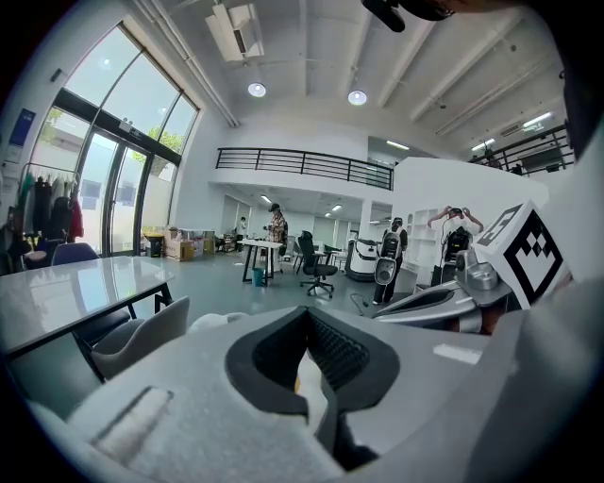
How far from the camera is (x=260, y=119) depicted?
3827mm

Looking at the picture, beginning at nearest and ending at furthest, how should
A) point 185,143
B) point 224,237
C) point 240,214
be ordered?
point 185,143 < point 224,237 < point 240,214

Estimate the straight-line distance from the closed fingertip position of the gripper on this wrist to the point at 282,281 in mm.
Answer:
2644

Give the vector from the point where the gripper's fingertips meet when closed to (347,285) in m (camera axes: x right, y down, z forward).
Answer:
(0.889, 0.906, 2.699)

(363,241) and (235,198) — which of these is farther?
(235,198)

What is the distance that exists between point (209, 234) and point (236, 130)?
3.613 metres

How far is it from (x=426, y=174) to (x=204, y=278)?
15.855 feet

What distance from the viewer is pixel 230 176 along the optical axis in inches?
149.75

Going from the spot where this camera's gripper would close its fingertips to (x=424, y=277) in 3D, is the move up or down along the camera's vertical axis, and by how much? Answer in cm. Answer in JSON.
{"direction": "down", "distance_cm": 63.1}

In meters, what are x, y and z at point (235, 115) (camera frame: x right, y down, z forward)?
(-2.380, -4.279, 3.702)

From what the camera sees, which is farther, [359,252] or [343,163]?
[343,163]

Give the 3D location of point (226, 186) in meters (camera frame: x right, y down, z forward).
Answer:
(-2.959, -2.004, 4.800)

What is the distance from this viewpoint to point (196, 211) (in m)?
3.572

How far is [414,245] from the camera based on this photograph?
2.567m

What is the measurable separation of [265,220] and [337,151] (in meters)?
4.738

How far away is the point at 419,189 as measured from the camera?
2.649 metres

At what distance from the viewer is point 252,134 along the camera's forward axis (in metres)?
3.894

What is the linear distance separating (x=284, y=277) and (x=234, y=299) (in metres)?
1.292

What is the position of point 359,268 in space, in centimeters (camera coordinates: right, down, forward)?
(127.3, 68.1, 316.6)

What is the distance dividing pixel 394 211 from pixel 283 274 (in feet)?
11.611

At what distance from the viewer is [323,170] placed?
3939mm

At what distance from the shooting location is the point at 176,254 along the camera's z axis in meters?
2.502

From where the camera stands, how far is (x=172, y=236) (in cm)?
254.3

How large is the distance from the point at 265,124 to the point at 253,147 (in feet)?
3.051

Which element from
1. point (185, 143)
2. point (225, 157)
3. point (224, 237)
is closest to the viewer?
point (185, 143)

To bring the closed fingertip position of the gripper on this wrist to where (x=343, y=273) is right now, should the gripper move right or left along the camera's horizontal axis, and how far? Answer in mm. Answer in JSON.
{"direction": "right", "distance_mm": 1045}
